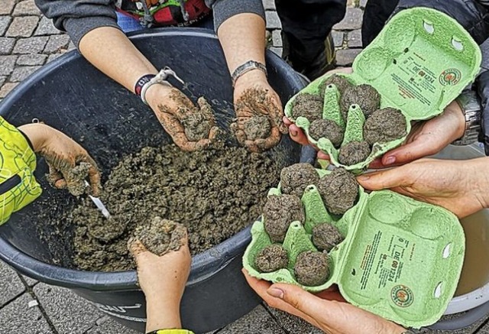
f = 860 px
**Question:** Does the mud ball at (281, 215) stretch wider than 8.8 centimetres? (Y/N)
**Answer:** N

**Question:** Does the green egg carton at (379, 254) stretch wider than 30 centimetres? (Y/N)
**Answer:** N

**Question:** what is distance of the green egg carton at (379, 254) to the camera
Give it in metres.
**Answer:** Close to 0.891 metres.

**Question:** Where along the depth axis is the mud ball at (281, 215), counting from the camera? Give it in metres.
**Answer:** Estimated at 0.860 metres.

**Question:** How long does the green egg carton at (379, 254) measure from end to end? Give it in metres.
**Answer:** 0.217 metres, roughly.

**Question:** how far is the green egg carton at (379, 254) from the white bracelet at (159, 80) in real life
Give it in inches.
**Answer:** Looks like 12.8 inches.

